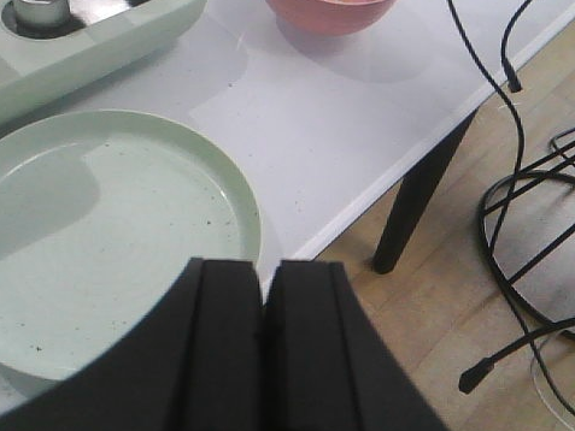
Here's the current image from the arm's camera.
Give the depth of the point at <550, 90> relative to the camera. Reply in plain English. In this image, the depth of the point at <550, 90> is roughly 186.1 centimeters.
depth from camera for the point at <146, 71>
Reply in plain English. The point at <146, 71> sits 45.4 centimeters from the camera.
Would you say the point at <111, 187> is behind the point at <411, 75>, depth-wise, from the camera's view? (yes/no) No
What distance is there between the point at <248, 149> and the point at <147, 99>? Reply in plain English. The distance from the point at <248, 149> to the point at <147, 99> is 8.7 centimeters.
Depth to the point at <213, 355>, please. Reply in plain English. The point at <213, 355> appears at a camera distance of 8.5 centimeters.
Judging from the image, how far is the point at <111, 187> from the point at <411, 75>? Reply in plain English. As the crow flies, the point at <111, 187> to the point at <411, 75> is 27.9 centimeters.
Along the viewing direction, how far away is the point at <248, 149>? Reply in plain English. The estimated depth of the point at <248, 149> from the camera is 42.9 centimeters.
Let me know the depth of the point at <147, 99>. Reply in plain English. The point at <147, 99> sits 43.8 centimeters from the camera.
